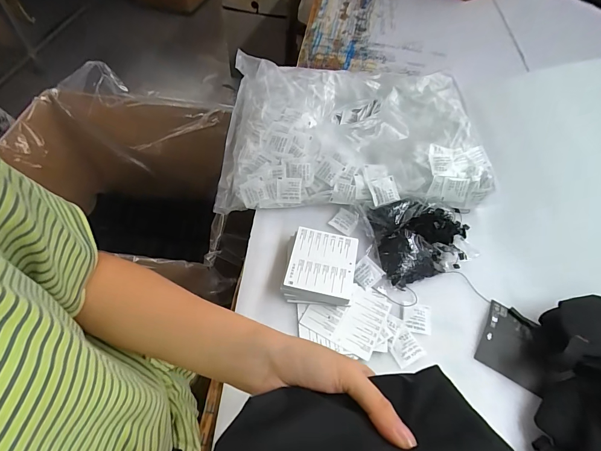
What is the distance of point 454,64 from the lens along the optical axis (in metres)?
1.169

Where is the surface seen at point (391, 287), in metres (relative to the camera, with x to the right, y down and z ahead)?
(0.135, 0.091, 0.495)

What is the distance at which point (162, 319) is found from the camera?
297 millimetres

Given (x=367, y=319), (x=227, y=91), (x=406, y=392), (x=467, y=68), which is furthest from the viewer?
(x=227, y=91)

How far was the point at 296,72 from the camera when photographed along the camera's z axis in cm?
70.2

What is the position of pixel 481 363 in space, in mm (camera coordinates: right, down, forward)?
(239, 182, 442)

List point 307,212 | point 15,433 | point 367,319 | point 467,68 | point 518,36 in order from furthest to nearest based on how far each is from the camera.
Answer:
point 518,36
point 467,68
point 307,212
point 367,319
point 15,433

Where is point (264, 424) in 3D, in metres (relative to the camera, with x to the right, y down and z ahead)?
(-0.023, 0.128, 0.217)

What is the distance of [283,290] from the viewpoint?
45.5 cm

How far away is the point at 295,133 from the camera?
1.857 feet

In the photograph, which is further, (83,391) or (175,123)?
(175,123)

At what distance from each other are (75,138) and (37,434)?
1.107m

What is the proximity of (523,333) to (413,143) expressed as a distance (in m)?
0.337

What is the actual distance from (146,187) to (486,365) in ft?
3.459

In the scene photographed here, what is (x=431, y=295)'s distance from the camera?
0.491 meters

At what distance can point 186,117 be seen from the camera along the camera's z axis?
3.064ft

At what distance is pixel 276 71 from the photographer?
2.232 feet

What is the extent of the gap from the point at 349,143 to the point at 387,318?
11.36 inches

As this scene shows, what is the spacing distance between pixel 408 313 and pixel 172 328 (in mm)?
318

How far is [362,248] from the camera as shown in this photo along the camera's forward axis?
1.714 feet

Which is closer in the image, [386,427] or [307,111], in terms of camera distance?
[386,427]

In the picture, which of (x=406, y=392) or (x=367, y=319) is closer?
(x=406, y=392)

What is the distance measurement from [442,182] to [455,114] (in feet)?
0.621
